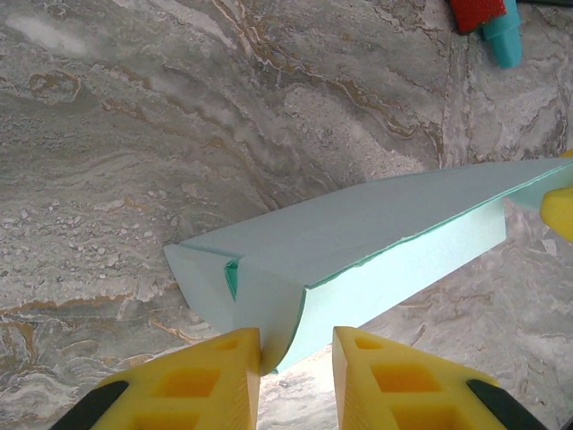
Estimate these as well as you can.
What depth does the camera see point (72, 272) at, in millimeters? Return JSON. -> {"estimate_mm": 177}
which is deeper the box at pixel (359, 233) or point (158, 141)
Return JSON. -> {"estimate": "point (158, 141)"}
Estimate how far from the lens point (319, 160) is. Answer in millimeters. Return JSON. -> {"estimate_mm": 255}
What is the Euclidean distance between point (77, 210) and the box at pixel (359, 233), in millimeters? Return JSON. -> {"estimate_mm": 146}
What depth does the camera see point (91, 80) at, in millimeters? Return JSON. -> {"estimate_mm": 185}
